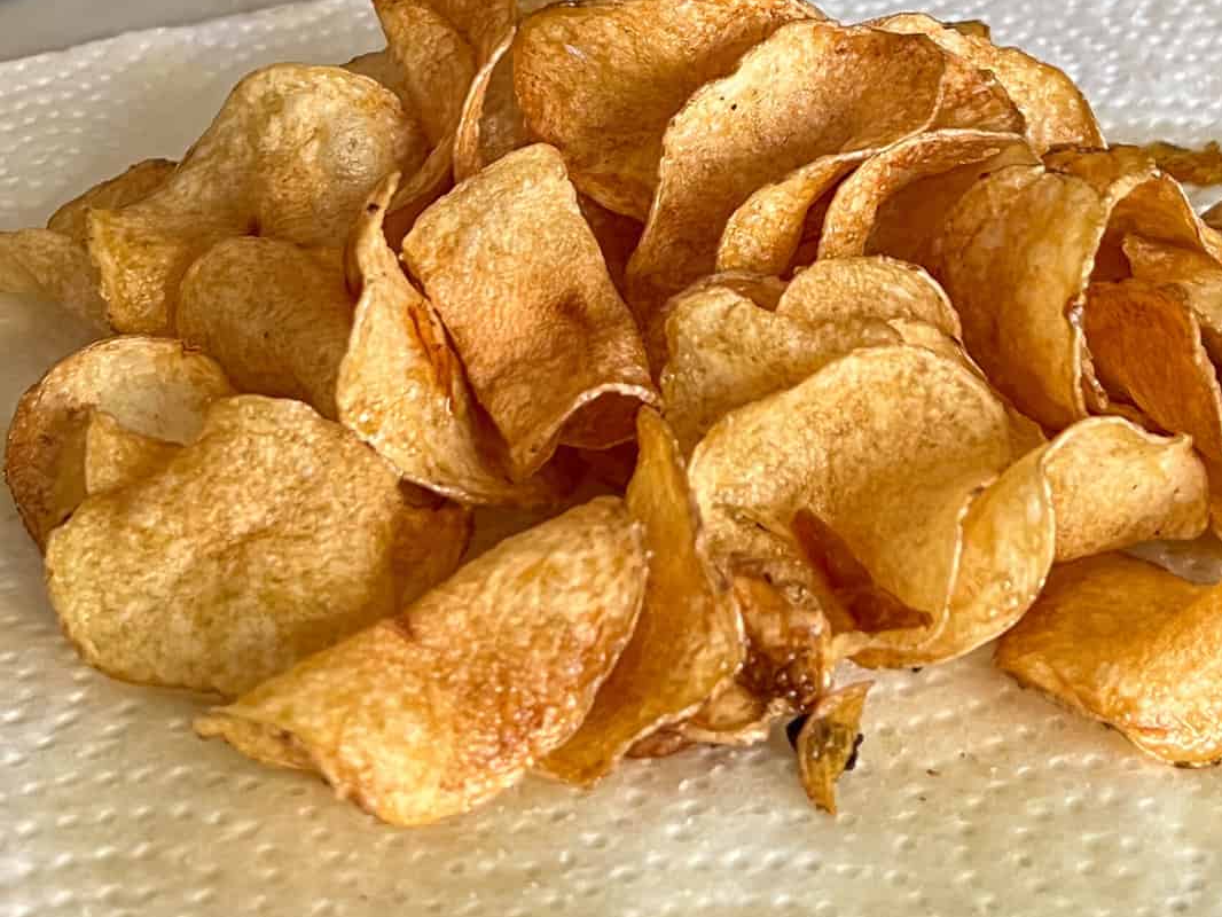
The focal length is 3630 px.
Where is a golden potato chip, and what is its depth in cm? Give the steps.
Position in the image: (457, 676)
Endpoints: (259, 760), (644, 566)
Apparent size = √((644 - 259)² + (760 - 566)²) = 431 px
True size ≈ 5.5 cm
Distance from the camera = focal length × true size / apparent size = 3630 × 5.5 / 431 = 46.3 cm
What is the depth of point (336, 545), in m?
0.479
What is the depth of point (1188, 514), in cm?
49.1
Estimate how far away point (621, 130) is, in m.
0.526
